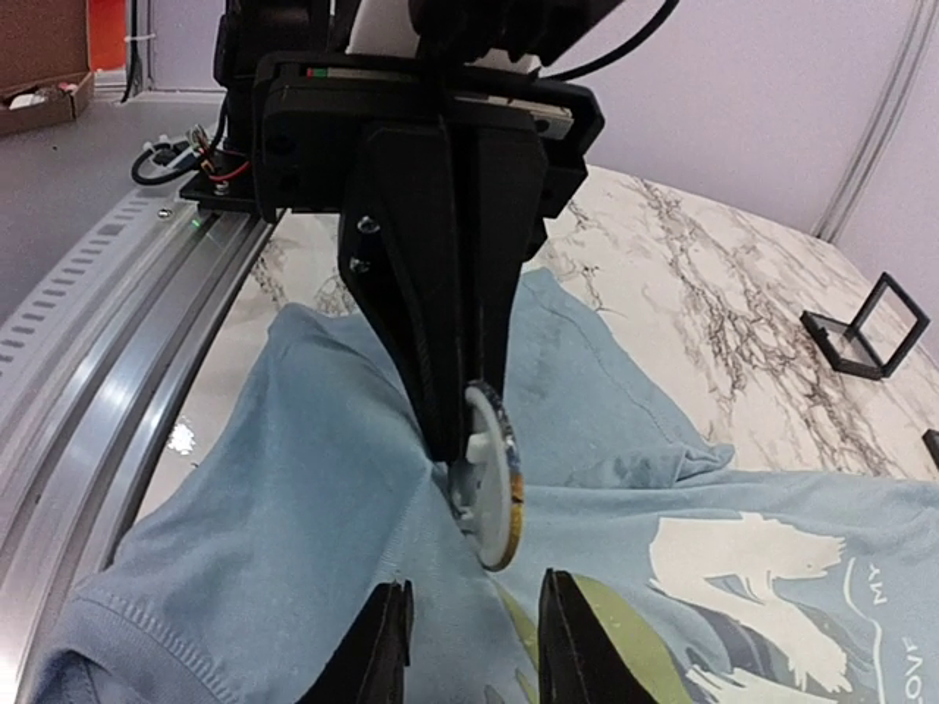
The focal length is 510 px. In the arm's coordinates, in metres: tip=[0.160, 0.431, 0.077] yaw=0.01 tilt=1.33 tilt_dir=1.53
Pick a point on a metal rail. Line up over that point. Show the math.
Metal rail: at (96, 385)
Spot straight below the gripper: (424, 668)
Gap right in the image ≈ -0.155 m
Gap up in the image ≈ 0.099 m
Image right, in the arm's axes = (cos(yaw), sin(yaw)) = (cos(0.01), sin(0.01)) = (1.000, 0.010)
Image up, in the arm's axes = (-sin(yaw), cos(yaw)) = (-0.010, 1.000)
Move = gap right * image right + gap up * image up = -0.155 * (1.000, 0.010) + 0.099 * (-0.010, 1.000) = (-0.156, 0.097) m
New position = tip + move = (0.160, 0.431) + (-0.156, 0.097) = (0.004, 0.528) m
Length of the move = sqrt((-0.156)^2 + 0.097^2) = 0.184 m
Already lined up (within 0.02 m)? 0.184 >= 0.02, so no
